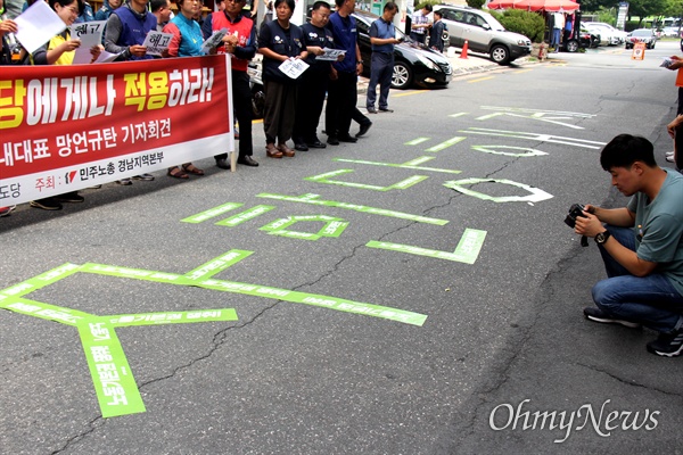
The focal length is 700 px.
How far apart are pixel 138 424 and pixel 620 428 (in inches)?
82.4

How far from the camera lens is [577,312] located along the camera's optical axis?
14.2ft

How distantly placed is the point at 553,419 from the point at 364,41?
13.8m

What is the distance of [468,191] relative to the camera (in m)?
7.11

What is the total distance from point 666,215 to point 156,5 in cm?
615

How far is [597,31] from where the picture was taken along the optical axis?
153 feet

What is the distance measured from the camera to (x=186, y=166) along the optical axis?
747cm

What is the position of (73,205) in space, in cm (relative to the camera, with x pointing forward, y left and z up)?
(619, 236, 20)

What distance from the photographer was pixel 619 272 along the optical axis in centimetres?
407

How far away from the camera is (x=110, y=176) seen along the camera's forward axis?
625 centimetres

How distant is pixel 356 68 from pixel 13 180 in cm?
541

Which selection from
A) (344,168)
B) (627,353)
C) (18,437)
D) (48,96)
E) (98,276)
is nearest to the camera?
(18,437)

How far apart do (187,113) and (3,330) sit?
3743mm

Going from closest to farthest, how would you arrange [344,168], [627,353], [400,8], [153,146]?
[627,353] < [153,146] < [344,168] < [400,8]

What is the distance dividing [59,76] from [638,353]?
468 centimetres

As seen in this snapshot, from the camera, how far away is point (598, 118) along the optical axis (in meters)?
13.1

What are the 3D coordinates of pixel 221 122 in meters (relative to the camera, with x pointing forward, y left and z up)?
(7.57, 1.29, 1.13)

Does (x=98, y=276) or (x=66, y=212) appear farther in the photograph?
(x=66, y=212)

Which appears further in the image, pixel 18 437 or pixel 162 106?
pixel 162 106

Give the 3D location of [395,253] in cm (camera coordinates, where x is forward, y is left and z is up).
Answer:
(522, -40, -19)

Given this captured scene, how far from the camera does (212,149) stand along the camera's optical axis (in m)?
7.46

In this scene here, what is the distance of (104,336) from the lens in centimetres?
373

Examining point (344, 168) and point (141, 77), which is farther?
point (344, 168)
